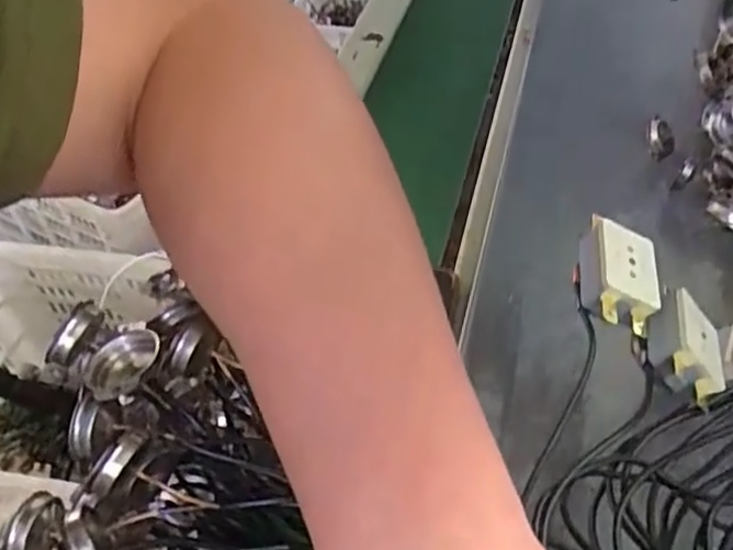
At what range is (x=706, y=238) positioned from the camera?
16.83 inches

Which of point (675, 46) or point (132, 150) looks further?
point (675, 46)

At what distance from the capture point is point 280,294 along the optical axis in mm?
210

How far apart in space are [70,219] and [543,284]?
93.7 cm

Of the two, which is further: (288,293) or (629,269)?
(629,269)

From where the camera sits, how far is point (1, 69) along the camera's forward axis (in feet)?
0.667

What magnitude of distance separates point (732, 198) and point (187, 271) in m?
0.305

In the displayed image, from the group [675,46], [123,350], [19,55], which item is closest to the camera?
[19,55]

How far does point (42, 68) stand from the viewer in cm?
20.7

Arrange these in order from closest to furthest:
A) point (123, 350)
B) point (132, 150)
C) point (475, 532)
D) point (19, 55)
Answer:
1. point (475, 532)
2. point (19, 55)
3. point (132, 150)
4. point (123, 350)

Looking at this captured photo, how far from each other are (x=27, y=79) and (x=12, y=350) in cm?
104.4

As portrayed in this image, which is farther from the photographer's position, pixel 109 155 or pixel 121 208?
pixel 121 208

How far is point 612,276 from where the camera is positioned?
271 mm

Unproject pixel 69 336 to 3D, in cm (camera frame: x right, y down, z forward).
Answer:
(-10.7, 2.2, 26.4)

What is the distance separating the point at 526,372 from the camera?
0.352 meters

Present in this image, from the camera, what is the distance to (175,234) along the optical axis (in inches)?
9.06

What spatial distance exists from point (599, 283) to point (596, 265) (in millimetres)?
11

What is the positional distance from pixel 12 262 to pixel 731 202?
100.3 cm

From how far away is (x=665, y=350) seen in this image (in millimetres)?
254

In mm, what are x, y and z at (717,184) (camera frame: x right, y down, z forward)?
(226, -58, 431)

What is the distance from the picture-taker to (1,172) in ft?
0.715

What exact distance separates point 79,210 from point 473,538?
1.058 m

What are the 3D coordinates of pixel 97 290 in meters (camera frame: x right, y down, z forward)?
(-0.380, 0.022, 1.034)
